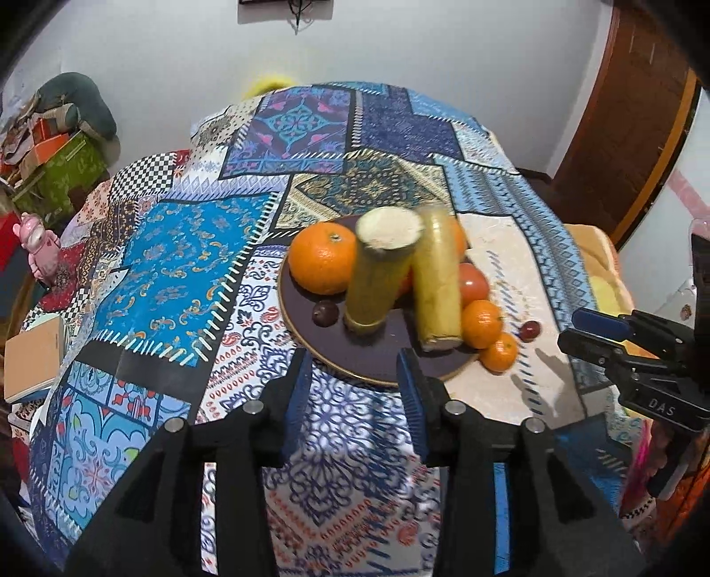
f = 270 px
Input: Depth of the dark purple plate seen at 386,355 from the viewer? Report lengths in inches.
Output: 8.0 in
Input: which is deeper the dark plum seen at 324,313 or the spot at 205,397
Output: the dark plum seen at 324,313
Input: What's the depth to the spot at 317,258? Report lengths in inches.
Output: 8.2 in
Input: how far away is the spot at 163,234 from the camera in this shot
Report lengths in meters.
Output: 0.296 m
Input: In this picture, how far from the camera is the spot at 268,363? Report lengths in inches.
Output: 7.6 in
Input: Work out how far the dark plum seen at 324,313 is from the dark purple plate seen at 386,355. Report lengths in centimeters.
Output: 5.8 cm
